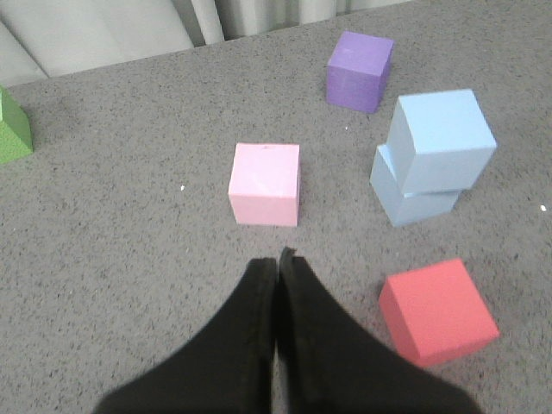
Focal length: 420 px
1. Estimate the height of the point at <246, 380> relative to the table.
~0.311 meters
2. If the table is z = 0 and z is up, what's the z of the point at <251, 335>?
~0.300 meters
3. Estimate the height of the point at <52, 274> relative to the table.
~0.000 meters
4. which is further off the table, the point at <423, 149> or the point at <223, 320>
the point at <223, 320>
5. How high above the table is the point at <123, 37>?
~0.033 meters
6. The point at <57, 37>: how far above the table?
~0.048 meters
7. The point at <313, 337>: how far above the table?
~0.300 meters
